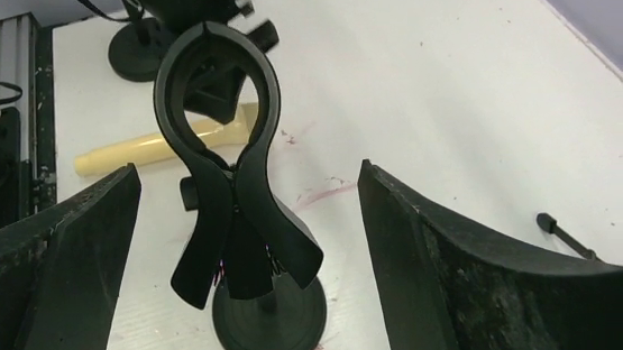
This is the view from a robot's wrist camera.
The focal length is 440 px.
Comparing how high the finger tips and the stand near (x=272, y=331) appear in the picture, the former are higher.
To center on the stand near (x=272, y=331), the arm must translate right.
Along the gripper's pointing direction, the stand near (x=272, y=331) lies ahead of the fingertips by 0.030 m.
